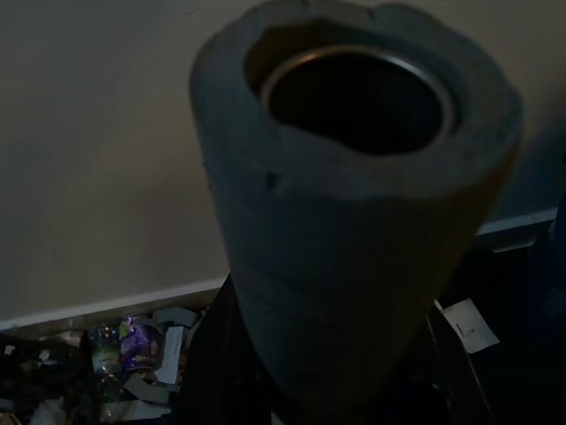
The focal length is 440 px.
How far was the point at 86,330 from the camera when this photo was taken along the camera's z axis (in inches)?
29.28

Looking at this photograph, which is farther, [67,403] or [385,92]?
[67,403]

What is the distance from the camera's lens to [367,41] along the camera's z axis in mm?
61

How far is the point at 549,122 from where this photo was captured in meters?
0.475

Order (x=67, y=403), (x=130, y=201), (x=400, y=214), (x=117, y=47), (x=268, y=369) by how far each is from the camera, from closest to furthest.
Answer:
(x=400, y=214)
(x=268, y=369)
(x=117, y=47)
(x=130, y=201)
(x=67, y=403)

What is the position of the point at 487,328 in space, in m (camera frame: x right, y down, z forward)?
(0.317, 0.179, 0.674)

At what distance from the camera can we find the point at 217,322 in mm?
72

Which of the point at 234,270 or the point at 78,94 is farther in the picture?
the point at 78,94

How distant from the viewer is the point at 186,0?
294 millimetres

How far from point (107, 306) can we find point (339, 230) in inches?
30.08

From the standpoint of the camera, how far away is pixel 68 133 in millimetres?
381

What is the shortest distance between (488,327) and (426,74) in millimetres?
715

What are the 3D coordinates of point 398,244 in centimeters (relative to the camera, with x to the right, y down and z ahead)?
(1.2, 0.4, 4.7)

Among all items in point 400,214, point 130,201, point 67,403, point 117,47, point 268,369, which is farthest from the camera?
point 67,403

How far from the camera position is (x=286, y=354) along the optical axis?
0.060 metres

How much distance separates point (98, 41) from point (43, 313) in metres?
0.578

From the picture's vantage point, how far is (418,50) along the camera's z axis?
58mm

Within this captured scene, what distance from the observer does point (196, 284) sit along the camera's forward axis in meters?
0.719

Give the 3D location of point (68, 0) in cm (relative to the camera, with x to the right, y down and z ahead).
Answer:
(-14.1, -14.0, 28.2)

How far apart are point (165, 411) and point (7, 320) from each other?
1.016 ft

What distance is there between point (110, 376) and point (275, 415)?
72.5 cm

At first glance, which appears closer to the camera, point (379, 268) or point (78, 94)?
point (379, 268)

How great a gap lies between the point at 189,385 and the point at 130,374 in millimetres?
720
